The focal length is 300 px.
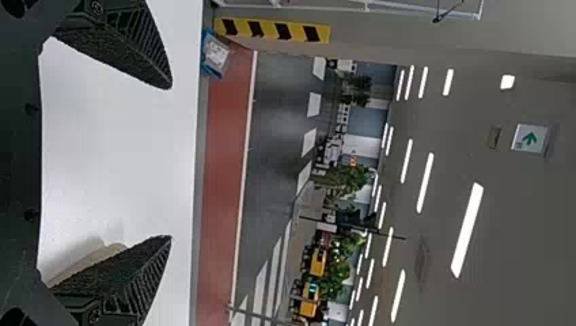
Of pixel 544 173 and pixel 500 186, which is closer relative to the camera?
pixel 544 173

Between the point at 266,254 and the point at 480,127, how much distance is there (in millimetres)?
3670

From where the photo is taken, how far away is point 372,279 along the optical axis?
9348 mm

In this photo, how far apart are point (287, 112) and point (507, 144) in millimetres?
2913

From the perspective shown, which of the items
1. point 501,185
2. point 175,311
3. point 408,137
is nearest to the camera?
point 175,311

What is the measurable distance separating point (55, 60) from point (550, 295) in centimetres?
309.3

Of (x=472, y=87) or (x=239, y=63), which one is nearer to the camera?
(x=239, y=63)

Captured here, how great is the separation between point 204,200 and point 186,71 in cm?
223.5

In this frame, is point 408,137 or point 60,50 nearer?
point 60,50

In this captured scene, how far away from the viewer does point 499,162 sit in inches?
127.21

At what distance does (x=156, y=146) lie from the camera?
38.6 centimetres

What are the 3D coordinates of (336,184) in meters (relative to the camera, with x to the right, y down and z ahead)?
(1.403, 0.651, 8.617)

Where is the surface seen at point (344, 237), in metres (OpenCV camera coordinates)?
(2.330, 3.124, 12.201)

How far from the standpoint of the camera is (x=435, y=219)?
503.0cm

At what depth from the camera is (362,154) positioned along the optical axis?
45.119 ft

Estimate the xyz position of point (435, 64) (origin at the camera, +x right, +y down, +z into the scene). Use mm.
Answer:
(1119, -740, 2222)

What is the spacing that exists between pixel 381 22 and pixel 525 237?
229.4 cm

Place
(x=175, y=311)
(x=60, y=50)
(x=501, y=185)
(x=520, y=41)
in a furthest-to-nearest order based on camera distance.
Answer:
(x=501, y=185), (x=520, y=41), (x=175, y=311), (x=60, y=50)

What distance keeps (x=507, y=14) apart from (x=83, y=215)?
208.9 cm

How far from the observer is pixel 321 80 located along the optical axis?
7.486 m

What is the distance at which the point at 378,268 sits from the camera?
891.2 cm

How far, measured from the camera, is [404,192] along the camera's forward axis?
7.719m

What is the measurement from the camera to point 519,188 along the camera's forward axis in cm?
277.8
